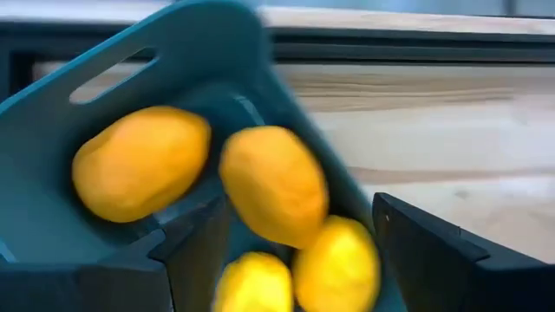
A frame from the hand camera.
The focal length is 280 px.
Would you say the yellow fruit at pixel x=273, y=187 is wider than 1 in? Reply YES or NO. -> YES
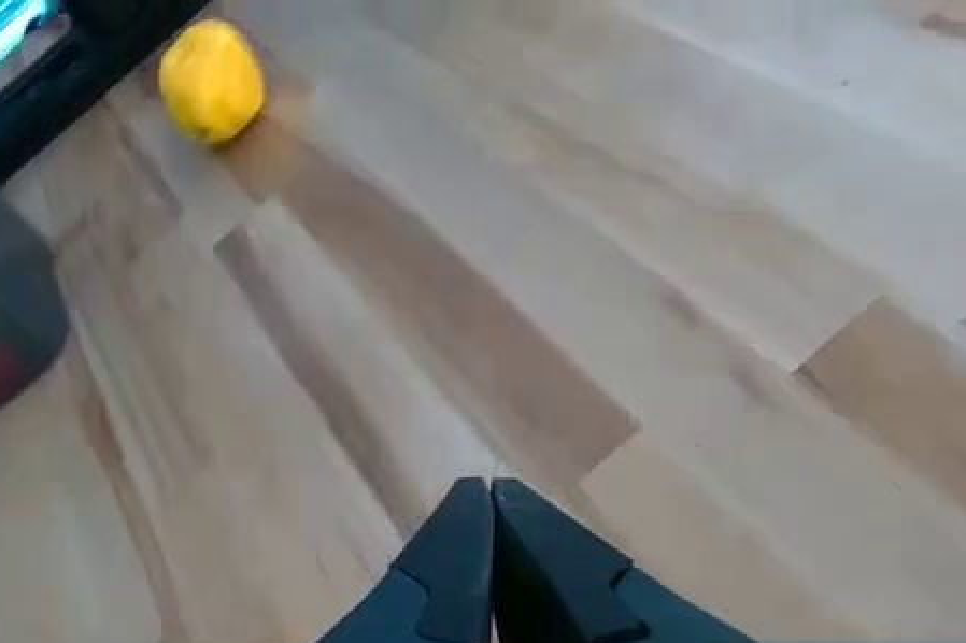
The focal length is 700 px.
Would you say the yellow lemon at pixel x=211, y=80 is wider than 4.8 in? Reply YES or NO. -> NO
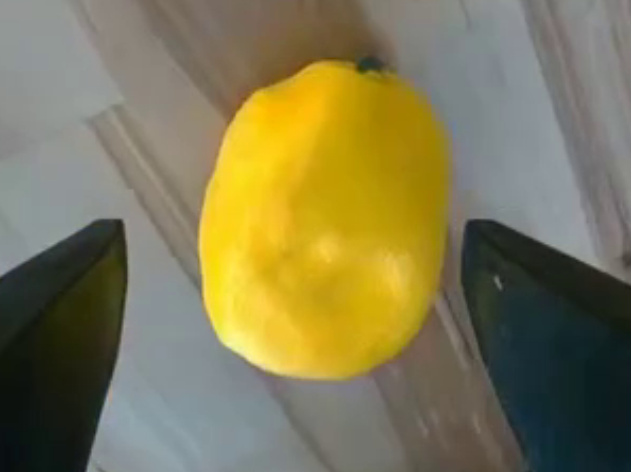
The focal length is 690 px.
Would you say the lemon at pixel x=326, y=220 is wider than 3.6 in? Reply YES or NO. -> NO
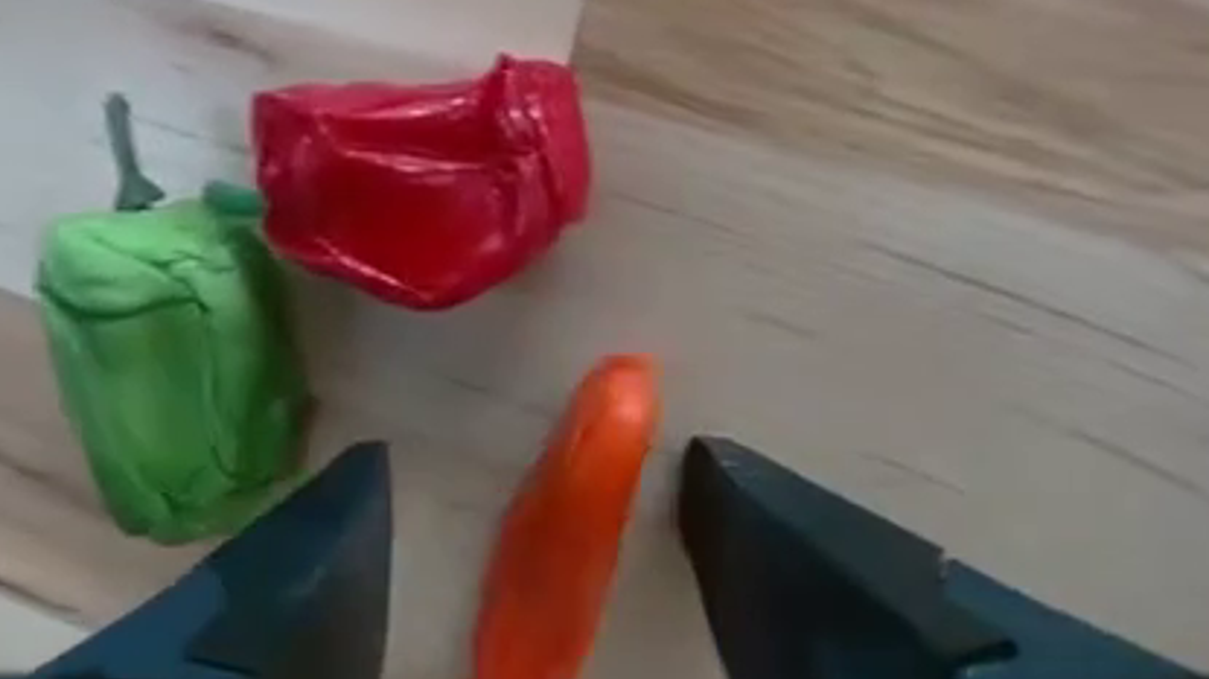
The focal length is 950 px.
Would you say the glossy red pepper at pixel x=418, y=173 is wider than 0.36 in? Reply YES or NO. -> YES
